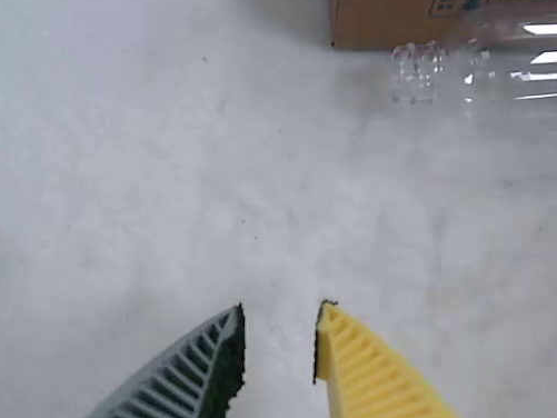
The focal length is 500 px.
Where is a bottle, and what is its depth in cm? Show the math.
Location: (539, 61)
Opposite edges: (513, 117), (516, 5)
Apparent size = sqrt((516 - 513)^2 + (117 - 5)^2) = 112 px
Real size: about 4.1 cm
Distance = focal length * real size / apparent size = 500 * 4.1 / 112 = 18.3 cm
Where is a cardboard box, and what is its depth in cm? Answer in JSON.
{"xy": [378, 11], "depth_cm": 17.1}
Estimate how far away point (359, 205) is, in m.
0.178
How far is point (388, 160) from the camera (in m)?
0.186
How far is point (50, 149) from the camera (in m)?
0.188
